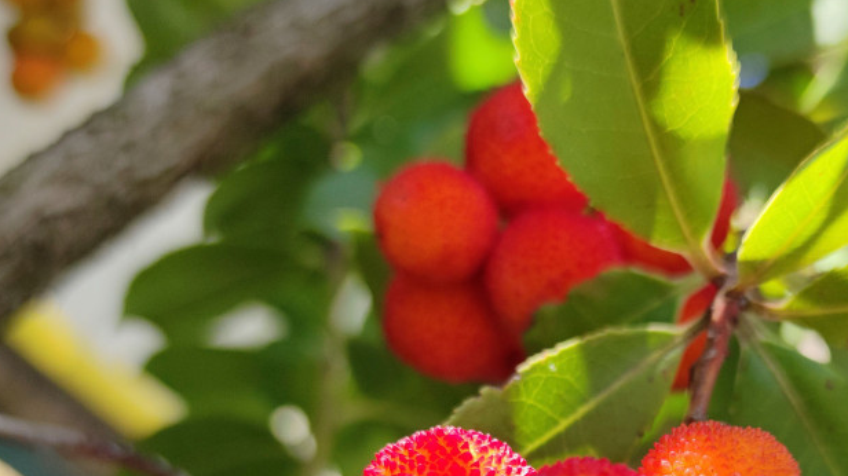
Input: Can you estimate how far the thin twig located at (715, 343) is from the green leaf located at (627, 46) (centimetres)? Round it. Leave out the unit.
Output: 4
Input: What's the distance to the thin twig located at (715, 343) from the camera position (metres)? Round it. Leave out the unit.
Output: 0.20
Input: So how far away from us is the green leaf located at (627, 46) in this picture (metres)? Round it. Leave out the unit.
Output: 0.19
